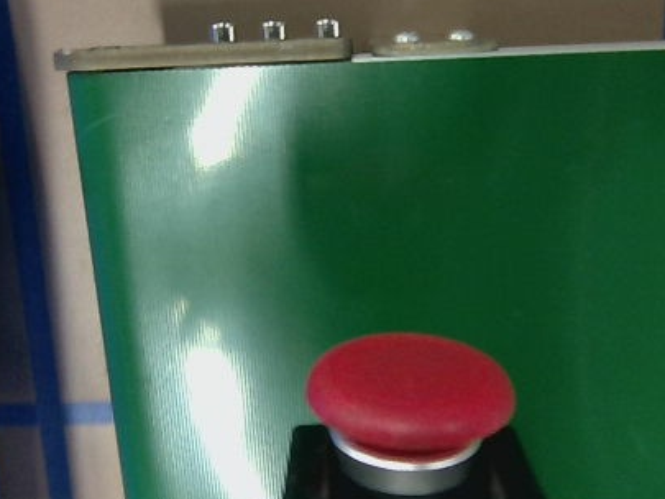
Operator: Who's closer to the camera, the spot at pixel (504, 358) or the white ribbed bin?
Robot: I can't answer that: there isn't a white ribbed bin in the photo.
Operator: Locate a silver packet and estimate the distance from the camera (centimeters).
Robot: The camera can't see the silver packet from here.
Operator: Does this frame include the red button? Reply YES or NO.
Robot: YES
